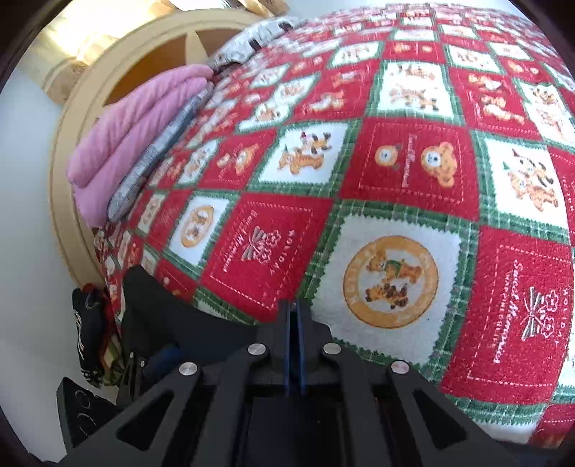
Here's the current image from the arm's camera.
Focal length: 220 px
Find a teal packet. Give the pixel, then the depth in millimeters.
I don't see any teal packet in this image.
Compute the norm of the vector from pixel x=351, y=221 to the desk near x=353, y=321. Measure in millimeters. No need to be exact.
This photo doesn't show any desk.
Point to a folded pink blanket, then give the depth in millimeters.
x=133, y=133, 412 millimeters
